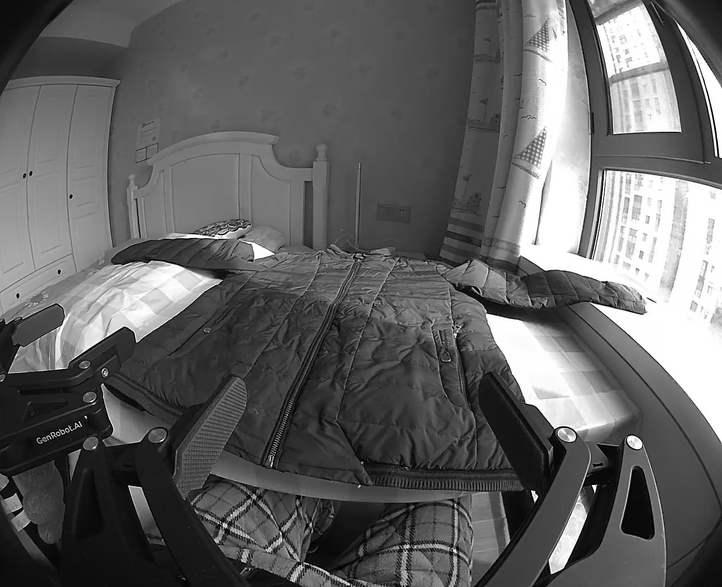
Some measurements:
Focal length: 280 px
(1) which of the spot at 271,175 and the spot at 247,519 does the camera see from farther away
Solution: I think the spot at 271,175.
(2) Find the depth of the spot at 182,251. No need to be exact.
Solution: 60 centimetres, roughly.
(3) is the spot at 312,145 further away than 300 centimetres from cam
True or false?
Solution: False
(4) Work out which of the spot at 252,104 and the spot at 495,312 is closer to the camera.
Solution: The spot at 495,312, I think.
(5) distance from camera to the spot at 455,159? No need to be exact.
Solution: Depth: 125 centimetres.
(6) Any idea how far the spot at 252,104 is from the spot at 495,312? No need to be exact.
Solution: Approximately 160 centimetres.
